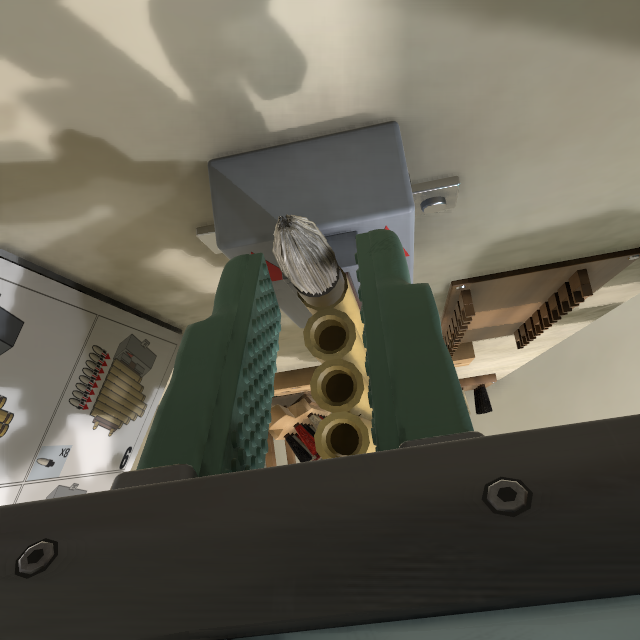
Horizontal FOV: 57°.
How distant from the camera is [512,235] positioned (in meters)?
0.303

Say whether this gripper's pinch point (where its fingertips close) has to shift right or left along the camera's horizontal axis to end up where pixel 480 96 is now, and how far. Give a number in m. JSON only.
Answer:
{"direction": "right", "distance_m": 0.047}

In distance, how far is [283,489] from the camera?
0.212 ft

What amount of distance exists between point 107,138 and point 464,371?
0.907m

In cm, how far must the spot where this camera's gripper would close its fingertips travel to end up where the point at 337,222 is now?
2.6

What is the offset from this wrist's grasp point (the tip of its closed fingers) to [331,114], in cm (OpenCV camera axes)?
(0.4, -4.7, 1.5)

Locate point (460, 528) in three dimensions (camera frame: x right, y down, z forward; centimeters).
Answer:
(1.3, 2.0, 5.6)

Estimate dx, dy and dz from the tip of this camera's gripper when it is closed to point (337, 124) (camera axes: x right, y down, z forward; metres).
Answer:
(0.006, -0.046, 0.021)

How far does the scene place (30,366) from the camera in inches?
10.11

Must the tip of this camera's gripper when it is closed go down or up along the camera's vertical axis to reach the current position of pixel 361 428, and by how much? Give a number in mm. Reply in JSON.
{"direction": "down", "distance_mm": 39}

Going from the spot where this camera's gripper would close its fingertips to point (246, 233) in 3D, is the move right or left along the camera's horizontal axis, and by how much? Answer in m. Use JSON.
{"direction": "left", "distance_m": 0.021}

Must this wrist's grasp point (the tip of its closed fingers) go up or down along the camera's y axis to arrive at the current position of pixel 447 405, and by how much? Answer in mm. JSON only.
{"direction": "down", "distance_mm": 24}

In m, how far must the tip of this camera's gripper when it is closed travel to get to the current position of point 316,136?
0.051

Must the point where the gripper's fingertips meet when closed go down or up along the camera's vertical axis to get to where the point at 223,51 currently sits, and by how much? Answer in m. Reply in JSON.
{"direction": "up", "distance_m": 0.051}

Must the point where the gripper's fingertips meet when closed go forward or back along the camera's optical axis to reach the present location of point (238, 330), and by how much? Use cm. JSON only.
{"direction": "back", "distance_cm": 3.3}

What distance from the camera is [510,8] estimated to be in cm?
13.6

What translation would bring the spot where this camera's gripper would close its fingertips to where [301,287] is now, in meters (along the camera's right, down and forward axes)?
(-0.004, 0.004, -0.011)

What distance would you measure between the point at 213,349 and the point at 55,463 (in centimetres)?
23.0

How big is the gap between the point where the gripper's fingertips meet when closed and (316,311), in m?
0.013

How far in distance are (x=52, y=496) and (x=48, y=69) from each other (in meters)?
0.244
